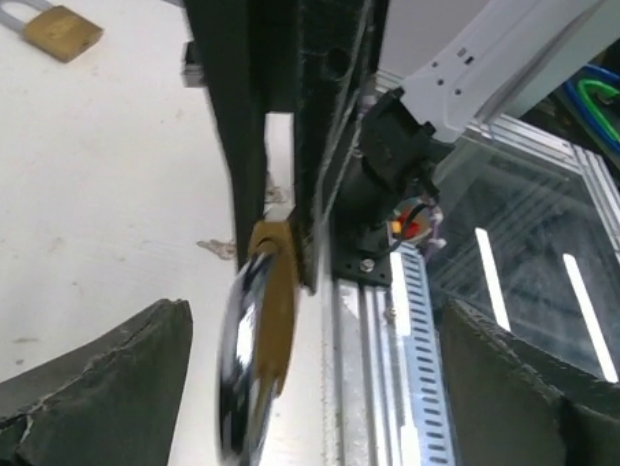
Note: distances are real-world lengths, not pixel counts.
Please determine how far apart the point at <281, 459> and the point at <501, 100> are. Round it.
68 centimeters.
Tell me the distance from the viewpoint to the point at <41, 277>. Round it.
41 centimeters.
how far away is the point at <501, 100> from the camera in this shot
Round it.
85 centimeters.
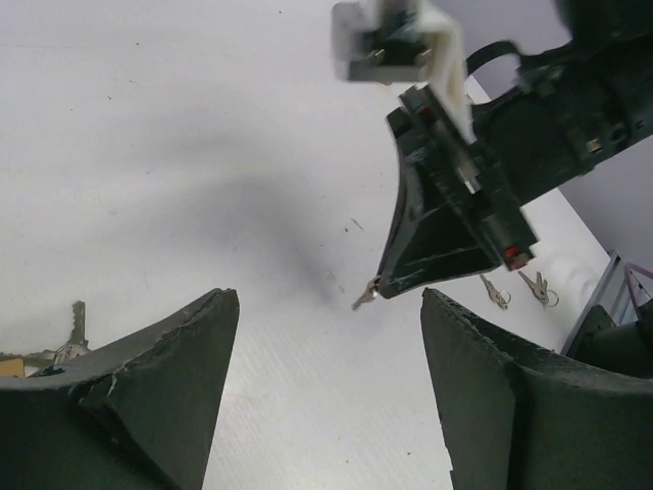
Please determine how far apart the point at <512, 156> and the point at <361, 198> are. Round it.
20 centimeters.
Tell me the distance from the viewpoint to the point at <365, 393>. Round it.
29 centimeters.
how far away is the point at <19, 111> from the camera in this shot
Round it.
25 centimeters.
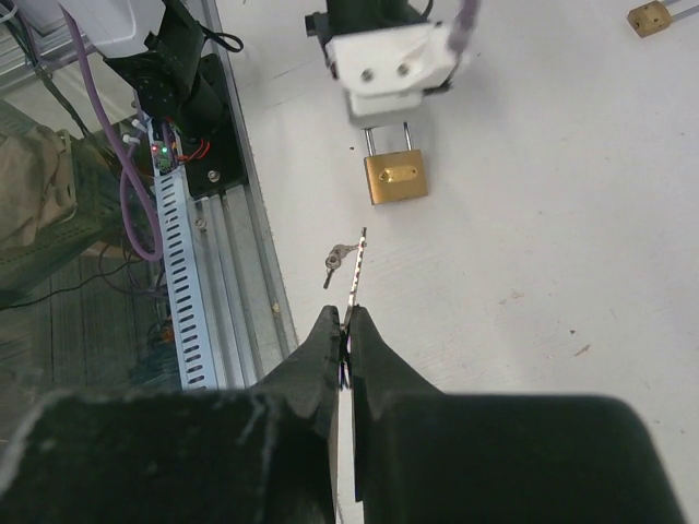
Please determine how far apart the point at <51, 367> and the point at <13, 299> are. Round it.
90 centimeters.
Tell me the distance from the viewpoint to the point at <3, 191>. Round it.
79 centimeters.
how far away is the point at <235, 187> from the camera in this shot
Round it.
48 centimeters.
